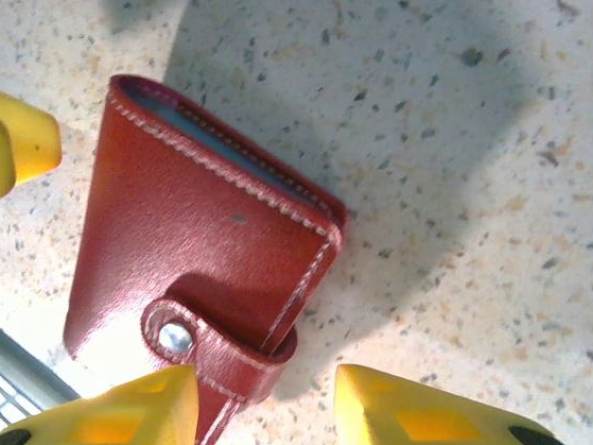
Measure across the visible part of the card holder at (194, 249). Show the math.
Actual size ~ 7.2 cm
Edge pixels: (87, 203), (296, 343)
Apparent size = sqrt((296 - 87)**2 + (343 - 203)**2) = 252 px
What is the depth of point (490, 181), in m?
0.086
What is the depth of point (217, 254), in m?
0.103
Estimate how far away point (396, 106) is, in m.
0.091
